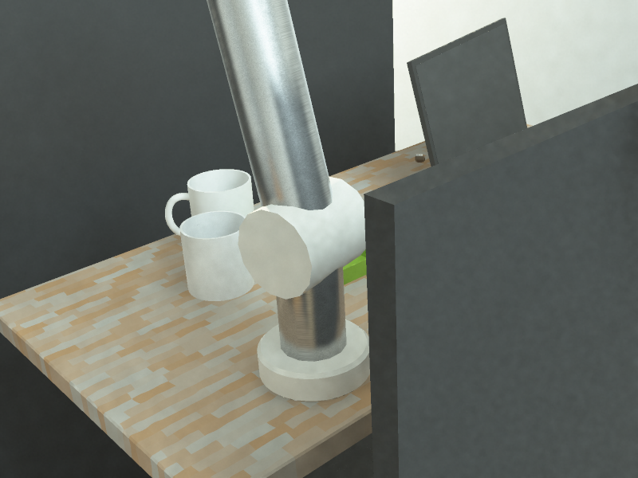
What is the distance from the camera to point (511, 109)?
1.45m

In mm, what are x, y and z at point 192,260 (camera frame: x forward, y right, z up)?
(1009, -158, -26)

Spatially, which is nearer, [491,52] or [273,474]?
[273,474]

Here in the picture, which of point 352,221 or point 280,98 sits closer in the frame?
point 280,98

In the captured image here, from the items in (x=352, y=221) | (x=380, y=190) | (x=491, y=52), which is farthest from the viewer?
(x=491, y=52)

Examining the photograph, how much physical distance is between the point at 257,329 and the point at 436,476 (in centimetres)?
51.2

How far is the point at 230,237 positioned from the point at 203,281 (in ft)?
0.23

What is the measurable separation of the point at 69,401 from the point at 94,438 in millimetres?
111

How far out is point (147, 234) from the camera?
1530 mm

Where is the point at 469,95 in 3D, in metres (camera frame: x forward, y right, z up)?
(1.326, 0.247, 0.237)

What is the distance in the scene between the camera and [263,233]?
0.77m

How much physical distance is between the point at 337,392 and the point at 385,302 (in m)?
0.44

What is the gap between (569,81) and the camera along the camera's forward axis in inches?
161.63

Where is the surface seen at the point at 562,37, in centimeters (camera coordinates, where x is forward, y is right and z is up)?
(400.0, 120.8, 100.2)

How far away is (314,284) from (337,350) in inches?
3.84

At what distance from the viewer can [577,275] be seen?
0.51 meters

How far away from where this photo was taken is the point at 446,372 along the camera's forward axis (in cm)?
44.1

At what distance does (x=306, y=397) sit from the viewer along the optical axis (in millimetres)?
818

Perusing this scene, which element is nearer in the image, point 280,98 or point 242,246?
point 280,98

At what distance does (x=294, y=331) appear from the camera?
0.82 m

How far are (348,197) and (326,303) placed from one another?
0.11 meters

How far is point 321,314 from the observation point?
807mm

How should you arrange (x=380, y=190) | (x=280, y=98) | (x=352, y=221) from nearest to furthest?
(x=380, y=190), (x=280, y=98), (x=352, y=221)
